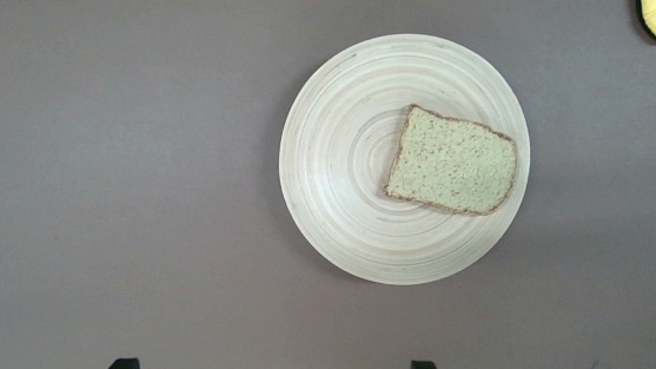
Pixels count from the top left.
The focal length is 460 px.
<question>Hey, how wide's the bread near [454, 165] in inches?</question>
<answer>5.5 inches.</answer>
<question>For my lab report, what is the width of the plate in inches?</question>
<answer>11.9 inches.</answer>
